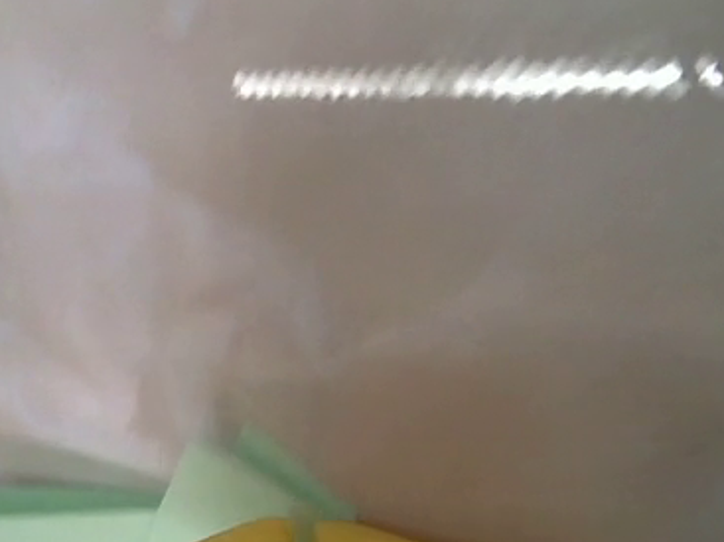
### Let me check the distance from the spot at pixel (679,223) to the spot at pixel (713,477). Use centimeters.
2.4 cm

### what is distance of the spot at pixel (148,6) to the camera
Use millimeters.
83 mm

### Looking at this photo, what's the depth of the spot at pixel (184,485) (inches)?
4.1 in

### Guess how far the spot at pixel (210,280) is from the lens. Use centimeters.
9.2 cm

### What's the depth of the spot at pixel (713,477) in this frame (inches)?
2.8 in

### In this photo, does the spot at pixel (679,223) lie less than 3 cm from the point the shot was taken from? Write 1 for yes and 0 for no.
0

